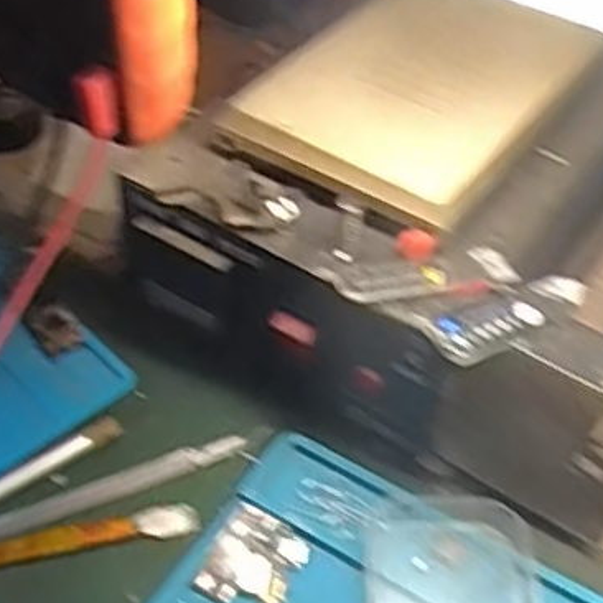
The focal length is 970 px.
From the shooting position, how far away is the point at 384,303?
1.207ft

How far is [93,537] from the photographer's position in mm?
390

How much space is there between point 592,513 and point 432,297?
116 millimetres

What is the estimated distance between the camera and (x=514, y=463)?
1.346ft

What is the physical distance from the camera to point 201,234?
408mm

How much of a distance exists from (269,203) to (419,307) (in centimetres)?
7.5

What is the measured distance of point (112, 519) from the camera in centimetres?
39.5

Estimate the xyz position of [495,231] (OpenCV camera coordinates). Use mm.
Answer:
(78, -28, 400)

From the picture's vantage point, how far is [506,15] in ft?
1.593

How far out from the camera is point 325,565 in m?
0.385

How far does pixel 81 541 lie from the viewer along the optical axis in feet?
1.274

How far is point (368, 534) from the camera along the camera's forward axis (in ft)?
1.281

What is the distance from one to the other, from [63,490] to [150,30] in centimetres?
19.7

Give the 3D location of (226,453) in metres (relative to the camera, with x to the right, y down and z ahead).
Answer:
(-0.033, 0.067, 0.426)

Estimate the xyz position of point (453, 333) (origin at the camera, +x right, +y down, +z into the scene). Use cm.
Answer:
(5.4, 1.2, 35.1)

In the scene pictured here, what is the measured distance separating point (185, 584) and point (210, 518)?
1.30 inches

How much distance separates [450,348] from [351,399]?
85 millimetres

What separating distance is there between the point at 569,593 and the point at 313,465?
0.371 ft
